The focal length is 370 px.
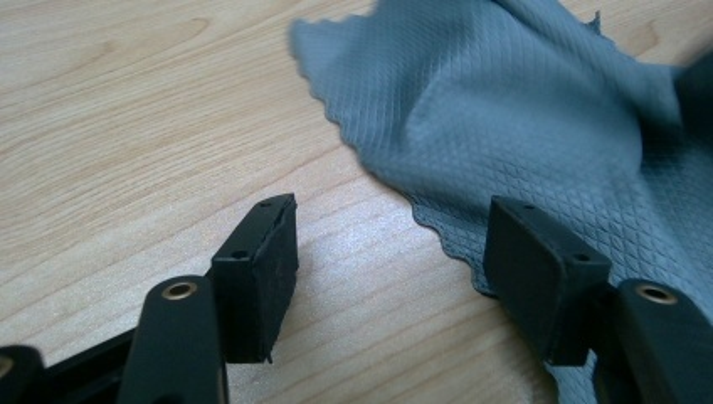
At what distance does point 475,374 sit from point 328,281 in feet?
0.149

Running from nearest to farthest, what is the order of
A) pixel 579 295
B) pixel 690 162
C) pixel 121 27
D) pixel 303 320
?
1. pixel 579 295
2. pixel 303 320
3. pixel 690 162
4. pixel 121 27

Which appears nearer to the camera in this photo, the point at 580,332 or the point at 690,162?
the point at 580,332

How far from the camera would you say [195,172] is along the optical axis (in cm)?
12.5

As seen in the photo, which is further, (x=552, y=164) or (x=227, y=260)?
(x=552, y=164)

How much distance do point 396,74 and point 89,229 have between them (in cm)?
12.1

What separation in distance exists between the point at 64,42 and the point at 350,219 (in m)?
0.154

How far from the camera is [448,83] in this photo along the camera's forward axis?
0.434ft

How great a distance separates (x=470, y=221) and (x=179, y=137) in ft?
0.348

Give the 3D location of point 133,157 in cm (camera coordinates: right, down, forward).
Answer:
(-7.9, -1.6, 12.8)

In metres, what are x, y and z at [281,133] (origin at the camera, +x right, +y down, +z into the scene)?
(-0.028, -0.025, 0.134)

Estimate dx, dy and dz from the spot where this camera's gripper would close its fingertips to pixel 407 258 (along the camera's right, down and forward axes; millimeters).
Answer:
(6, 9, -4)

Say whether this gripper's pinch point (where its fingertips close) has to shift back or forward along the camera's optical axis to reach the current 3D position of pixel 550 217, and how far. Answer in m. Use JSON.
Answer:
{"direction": "back", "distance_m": 0.033}

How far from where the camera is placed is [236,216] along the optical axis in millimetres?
116

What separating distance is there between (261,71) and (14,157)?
9.3 centimetres

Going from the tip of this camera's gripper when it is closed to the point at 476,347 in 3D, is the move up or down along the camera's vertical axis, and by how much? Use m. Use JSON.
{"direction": "down", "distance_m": 0.031}

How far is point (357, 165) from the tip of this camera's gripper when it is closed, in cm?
2.6

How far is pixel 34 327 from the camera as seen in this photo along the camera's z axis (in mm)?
98

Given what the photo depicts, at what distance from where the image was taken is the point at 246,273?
0.067 m

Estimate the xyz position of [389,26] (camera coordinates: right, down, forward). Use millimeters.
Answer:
(14, -78, 160)

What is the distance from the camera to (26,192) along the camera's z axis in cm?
12.0

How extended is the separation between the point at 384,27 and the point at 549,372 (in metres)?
0.144

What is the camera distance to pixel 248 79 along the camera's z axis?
0.148 m

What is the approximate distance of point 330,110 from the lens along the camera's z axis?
14.0cm

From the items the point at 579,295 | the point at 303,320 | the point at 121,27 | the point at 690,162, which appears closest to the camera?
the point at 579,295

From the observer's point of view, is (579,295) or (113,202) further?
(113,202)

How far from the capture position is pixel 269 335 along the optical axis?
2.93 inches
